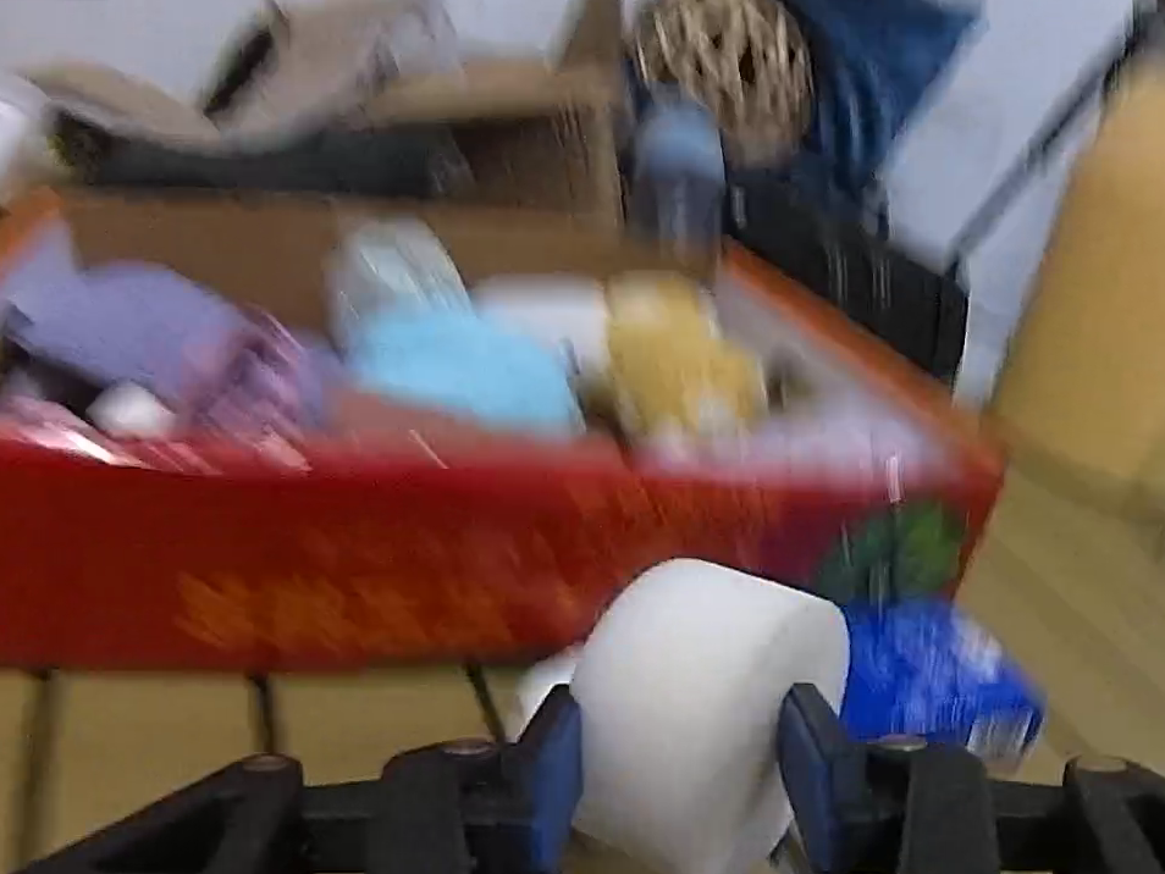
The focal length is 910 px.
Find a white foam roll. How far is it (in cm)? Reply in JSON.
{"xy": [688, 668], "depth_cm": 14.9}
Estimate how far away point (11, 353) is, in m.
0.251
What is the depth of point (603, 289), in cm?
43.3
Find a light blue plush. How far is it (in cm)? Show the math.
Pixel: (450, 359)
Edge pixels: (362, 333), (572, 390)
Size in the image = sqrt((572 - 362)^2 + (390 - 333)^2) = 218 px
Real size: about 8.2 cm
Distance = focal length * real size / size in the image = 910 * 8.2 / 218 = 34.2 cm
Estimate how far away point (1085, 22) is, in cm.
117.9
